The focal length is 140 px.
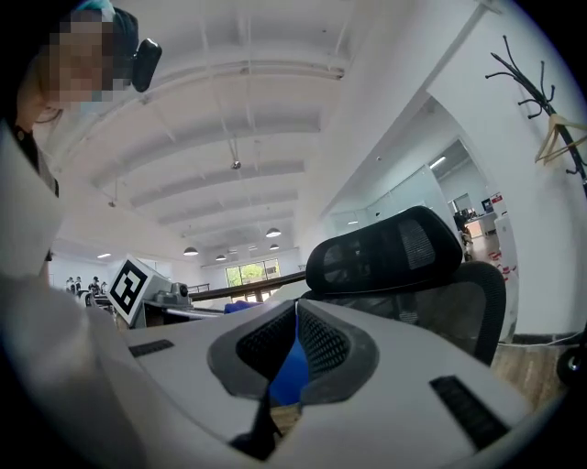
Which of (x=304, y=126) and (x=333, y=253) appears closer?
(x=333, y=253)

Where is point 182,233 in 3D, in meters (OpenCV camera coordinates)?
(-4.928, -0.012, 5.025)

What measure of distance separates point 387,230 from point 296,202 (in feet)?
17.256

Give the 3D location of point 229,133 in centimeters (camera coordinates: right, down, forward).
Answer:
(-127.3, -189.7, 214.4)

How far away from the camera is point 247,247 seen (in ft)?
21.741

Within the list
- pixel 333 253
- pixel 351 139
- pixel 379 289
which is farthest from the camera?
pixel 351 139

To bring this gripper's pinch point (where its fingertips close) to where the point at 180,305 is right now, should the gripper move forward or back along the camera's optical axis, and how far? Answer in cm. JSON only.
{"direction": "forward", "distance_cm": 3.2}

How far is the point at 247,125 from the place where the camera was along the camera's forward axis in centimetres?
217.3

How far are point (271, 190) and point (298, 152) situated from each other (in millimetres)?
1612

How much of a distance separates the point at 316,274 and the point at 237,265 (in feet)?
22.542

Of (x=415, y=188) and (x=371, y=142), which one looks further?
(x=415, y=188)

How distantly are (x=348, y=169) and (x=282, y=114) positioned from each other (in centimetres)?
163.5

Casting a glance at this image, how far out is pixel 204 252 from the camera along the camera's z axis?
20.696ft

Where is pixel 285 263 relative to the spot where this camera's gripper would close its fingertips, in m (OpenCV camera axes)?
(-0.528, 1.354, 6.301)

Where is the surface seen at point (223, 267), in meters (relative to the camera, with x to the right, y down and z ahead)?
(-3.658, 1.717, 6.322)

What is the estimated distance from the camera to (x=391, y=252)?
0.276 m

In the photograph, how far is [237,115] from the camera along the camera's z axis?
194.2cm

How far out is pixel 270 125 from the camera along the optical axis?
2278 millimetres

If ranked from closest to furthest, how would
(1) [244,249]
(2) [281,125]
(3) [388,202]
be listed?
1. (2) [281,125]
2. (3) [388,202]
3. (1) [244,249]

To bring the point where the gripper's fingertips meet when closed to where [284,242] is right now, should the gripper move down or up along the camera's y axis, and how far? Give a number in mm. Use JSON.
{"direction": "down", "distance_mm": 379}

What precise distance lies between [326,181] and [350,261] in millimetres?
2752

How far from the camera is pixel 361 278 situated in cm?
31.7

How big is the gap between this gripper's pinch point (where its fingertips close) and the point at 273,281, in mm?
1139

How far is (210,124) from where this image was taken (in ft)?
6.285

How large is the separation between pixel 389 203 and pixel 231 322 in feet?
14.328

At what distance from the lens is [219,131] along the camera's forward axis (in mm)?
2097

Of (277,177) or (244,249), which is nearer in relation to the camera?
(277,177)
